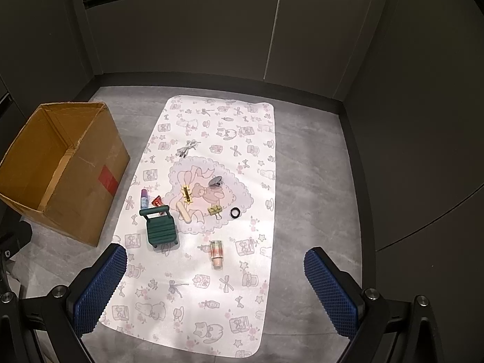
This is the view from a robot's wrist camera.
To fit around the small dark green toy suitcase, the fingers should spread 68mm.
